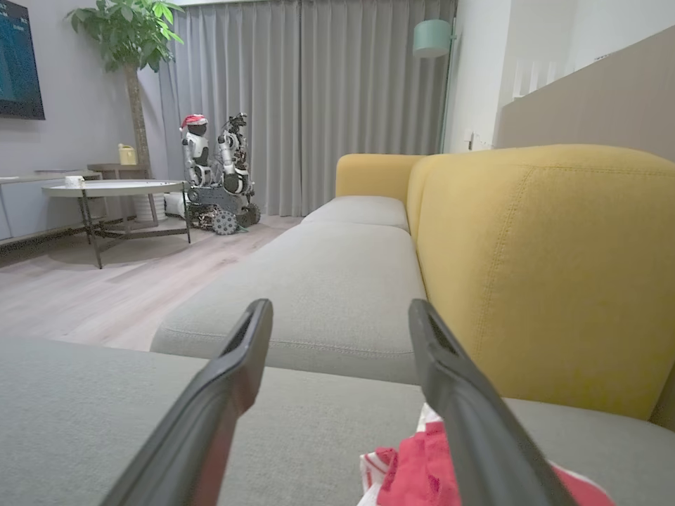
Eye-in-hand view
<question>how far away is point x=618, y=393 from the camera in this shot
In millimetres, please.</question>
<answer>481 mm</answer>
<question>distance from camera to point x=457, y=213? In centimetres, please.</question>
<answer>70.1 cm</answer>
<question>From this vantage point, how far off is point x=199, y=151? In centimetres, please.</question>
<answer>350.9 cm</answer>
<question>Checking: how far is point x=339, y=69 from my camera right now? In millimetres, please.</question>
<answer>3426 mm</answer>
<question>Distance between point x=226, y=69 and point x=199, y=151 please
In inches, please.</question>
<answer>33.7 in</answer>
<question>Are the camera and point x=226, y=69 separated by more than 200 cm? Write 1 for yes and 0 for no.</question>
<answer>1</answer>
